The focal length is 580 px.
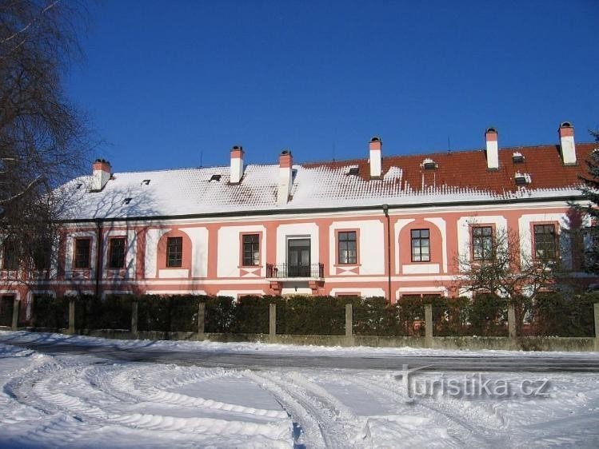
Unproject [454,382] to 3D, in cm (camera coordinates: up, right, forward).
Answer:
(-324, 319, 1185)

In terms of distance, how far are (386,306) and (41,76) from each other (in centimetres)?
1585

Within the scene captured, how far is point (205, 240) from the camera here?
104 ft

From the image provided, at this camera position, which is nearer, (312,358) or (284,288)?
(312,358)

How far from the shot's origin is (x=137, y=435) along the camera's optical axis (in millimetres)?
7057

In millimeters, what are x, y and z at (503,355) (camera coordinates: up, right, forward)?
(-4448, 6938, 19630)

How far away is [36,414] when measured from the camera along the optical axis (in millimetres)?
8076

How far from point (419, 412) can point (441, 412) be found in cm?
35

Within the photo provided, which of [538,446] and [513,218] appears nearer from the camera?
[538,446]

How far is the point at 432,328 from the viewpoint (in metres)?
22.4

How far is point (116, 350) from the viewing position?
20449 millimetres

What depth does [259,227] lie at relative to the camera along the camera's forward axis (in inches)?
1224

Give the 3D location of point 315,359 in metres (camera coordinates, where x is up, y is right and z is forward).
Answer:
(-4.12, 0.49, 17.55)

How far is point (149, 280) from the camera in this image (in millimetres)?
32276

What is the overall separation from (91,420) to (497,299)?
1789 centimetres

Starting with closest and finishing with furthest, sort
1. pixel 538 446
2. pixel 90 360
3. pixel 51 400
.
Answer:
pixel 538 446 < pixel 51 400 < pixel 90 360

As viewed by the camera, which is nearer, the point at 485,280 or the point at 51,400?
the point at 51,400

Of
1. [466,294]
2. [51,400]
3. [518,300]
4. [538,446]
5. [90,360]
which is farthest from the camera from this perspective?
[466,294]

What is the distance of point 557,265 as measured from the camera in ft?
83.3

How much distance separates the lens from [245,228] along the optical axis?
3131 cm

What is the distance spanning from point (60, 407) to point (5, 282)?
93.3 feet

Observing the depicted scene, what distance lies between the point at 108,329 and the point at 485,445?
73.0ft

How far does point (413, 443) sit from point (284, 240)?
23855 millimetres
